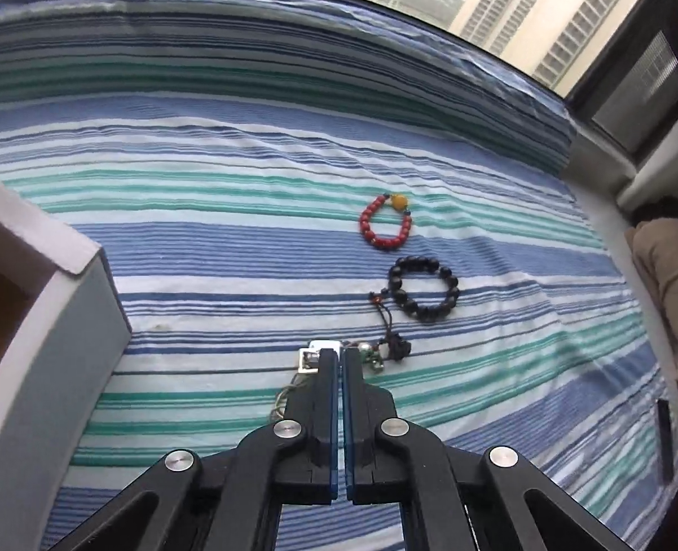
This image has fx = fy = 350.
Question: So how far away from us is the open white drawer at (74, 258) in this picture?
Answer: roughly 12.1 cm

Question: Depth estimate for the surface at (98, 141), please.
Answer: roughly 27.4 cm

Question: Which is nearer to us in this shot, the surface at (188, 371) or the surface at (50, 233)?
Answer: the surface at (50, 233)

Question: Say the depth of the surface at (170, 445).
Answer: roughly 18.0 cm

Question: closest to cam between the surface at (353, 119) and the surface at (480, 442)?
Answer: the surface at (480, 442)

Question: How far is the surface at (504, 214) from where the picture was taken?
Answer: roughly 45.7 cm

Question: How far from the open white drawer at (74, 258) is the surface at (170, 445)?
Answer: roughly 12.9 cm

